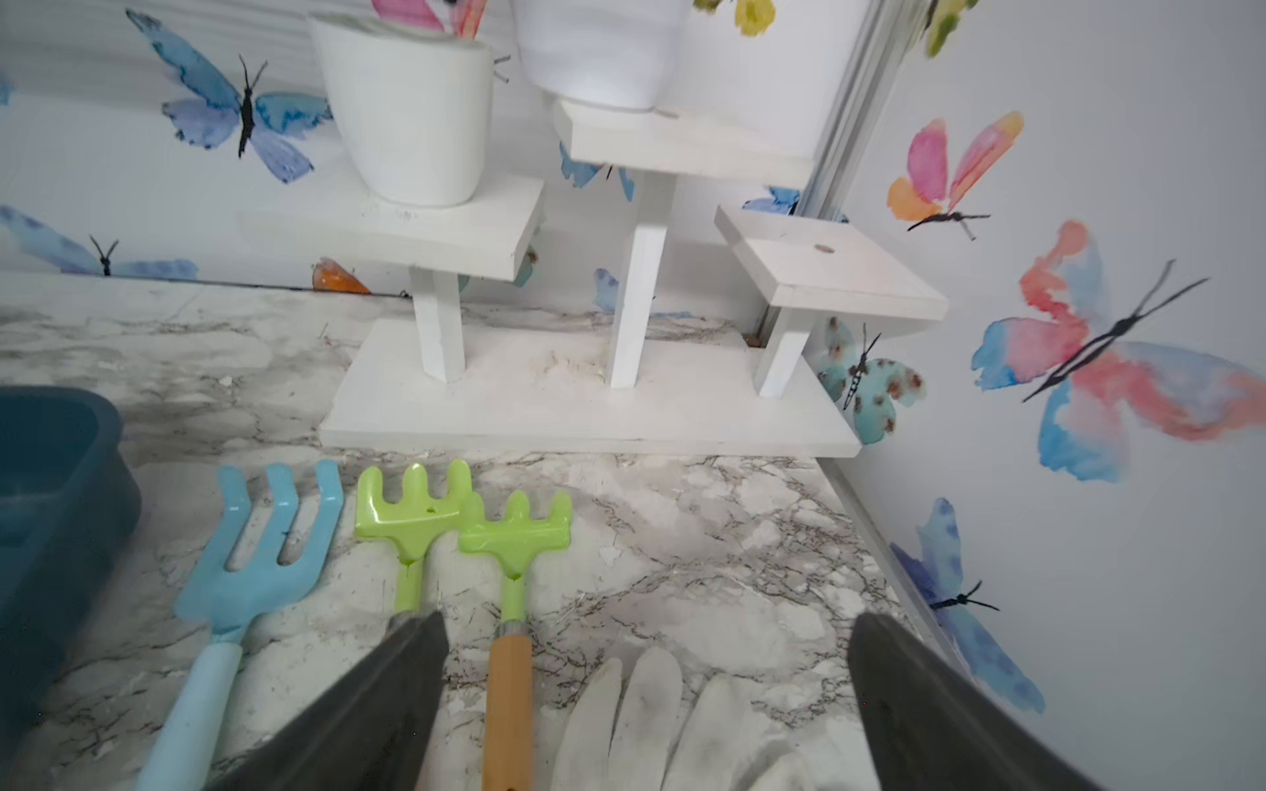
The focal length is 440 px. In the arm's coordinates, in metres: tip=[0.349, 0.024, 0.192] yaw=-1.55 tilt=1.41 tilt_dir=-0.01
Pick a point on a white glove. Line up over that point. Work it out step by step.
White glove: pixel (652, 704)
Spot straight below the gripper: below the picture
Offset right in the picture ≈ 0.038 m
Offset up in the picture ≈ 0.055 m
Picture right, in the arm's axes = (cos(yaw), sin(yaw)) = (cos(-1.55), sin(-1.55)) = (0.021, -1.000)
Picture up, in the arm's axes = (-sin(yaw), cos(yaw)) = (1.000, 0.021)
Move = offset right × picture right + offset up × picture up = 0.038 × (0.021, -1.000) + 0.055 × (1.000, 0.021) = (0.056, -0.037) m
New position = tip + move = (0.349, 0.024) + (0.056, -0.037) = (0.405, -0.013) m
Distance to move = √(0.056² + (-0.037)²) = 0.067 m
Lined up before the move (within 0.02 m)? 0.067 ≥ 0.02, so no
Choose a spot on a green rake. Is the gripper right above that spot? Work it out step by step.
Green rake: pixel (515, 533)
Spot straight below the gripper: below the picture
Offset right in the picture ≈ -0.055 m
Offset up in the picture ≈ 0.139 m
Picture right, in the arm's axes = (cos(yaw), sin(yaw)) = (cos(-1.55), sin(-1.55)) = (0.021, -1.000)
Picture up, in the arm's axes = (-sin(yaw), cos(yaw)) = (1.000, 0.021)
Move = offset right × picture right + offset up × picture up = -0.055 × (0.021, -1.000) + 0.139 × (1.000, 0.021) = (0.138, 0.058) m
New position = tip + move = (0.349, 0.024) + (0.138, 0.058) = (0.487, 0.082) m
Distance to move = √(0.138² + 0.058²) = 0.150 m
Lined up (within 0.02 m)? 0.150 ≥ 0.02, so no
